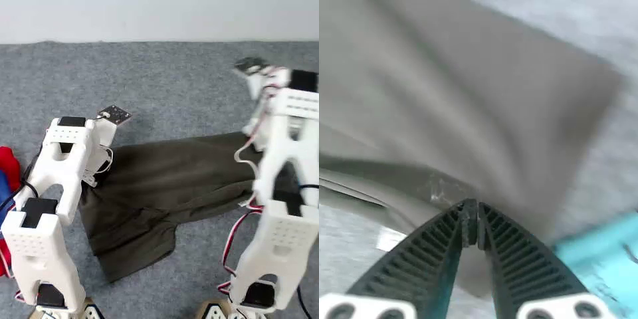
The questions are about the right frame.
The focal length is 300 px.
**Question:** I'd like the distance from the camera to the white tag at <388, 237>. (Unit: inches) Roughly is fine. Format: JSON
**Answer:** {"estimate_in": 9}

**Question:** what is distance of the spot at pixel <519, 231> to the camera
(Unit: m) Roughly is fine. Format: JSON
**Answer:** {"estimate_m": 0.11}

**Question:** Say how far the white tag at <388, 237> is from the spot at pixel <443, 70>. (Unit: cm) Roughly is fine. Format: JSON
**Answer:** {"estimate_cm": 12}

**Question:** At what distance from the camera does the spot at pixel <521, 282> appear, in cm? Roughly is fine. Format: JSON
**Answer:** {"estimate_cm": 9}

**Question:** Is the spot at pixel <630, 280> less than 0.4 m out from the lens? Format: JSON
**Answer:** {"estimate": true}

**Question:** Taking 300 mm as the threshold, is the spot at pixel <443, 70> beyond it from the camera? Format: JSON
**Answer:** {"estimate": false}

